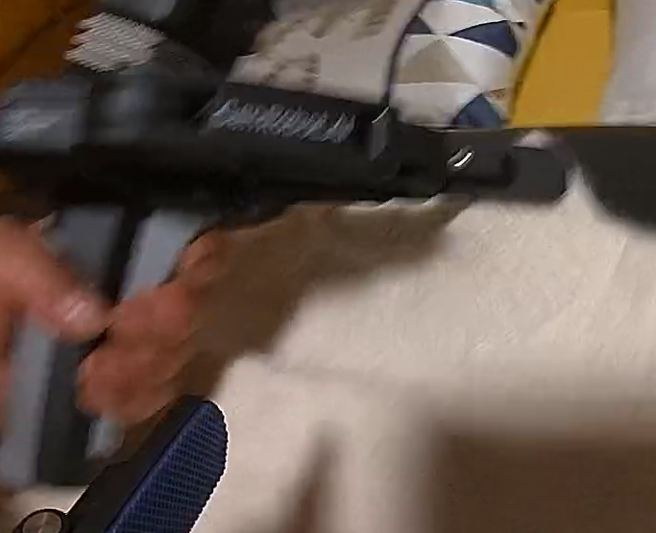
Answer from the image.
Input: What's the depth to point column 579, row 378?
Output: 16 cm, roughly.
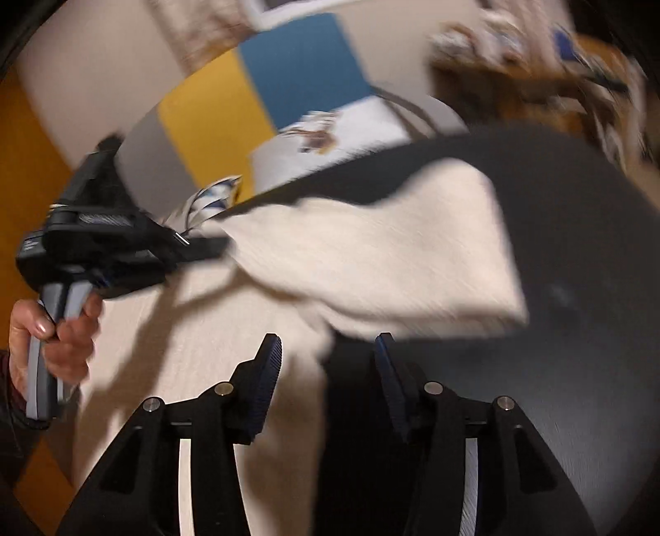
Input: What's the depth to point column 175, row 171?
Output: 84 cm, roughly.
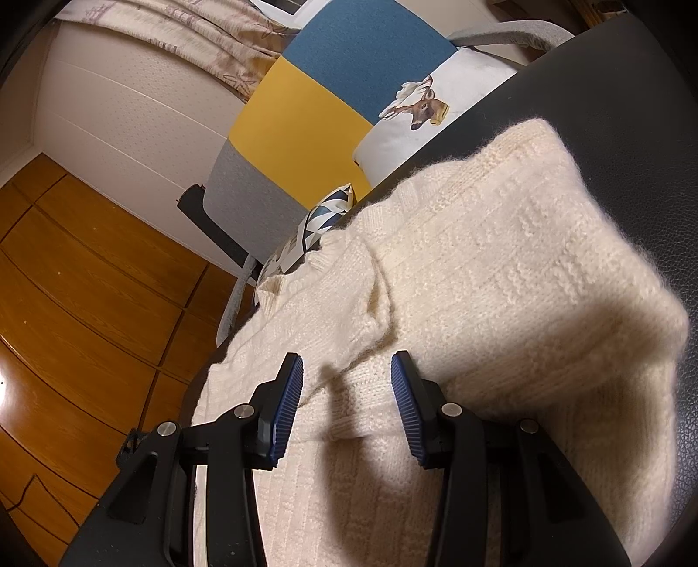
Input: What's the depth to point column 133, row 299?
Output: 115 cm, roughly.
